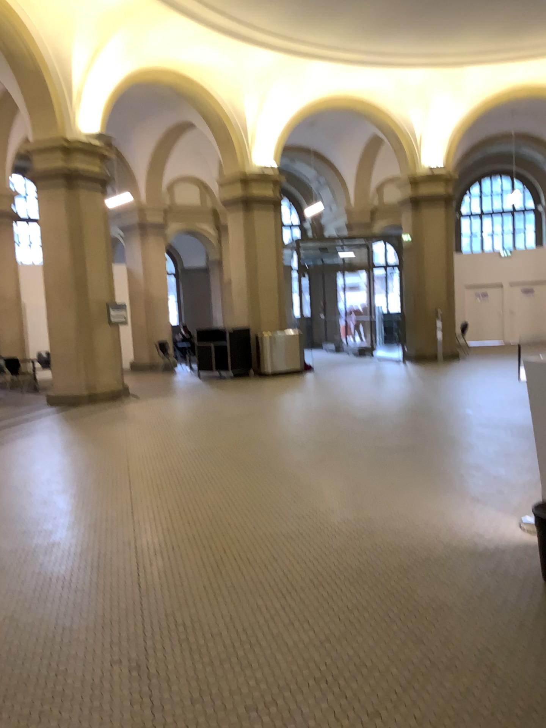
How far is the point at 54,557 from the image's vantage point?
13.0ft

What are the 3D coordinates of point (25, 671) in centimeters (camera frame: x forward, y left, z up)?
(270, 110, -137)

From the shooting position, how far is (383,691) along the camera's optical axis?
2443 mm

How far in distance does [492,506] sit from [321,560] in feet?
5.02

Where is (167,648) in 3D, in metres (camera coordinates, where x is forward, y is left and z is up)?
(2.81, 0.49, -1.32)

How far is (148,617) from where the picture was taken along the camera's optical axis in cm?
312

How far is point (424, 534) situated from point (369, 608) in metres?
1.07

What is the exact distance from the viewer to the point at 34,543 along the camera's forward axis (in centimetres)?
420

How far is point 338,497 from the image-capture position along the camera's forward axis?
4.79m

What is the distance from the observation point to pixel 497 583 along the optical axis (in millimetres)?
3277

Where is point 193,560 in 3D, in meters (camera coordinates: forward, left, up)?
(3.79, 0.50, -1.24)

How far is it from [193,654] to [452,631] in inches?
47.0

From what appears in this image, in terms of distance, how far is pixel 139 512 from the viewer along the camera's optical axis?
4.70 m

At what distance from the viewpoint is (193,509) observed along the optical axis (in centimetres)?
471

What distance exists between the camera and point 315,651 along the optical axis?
2727 mm
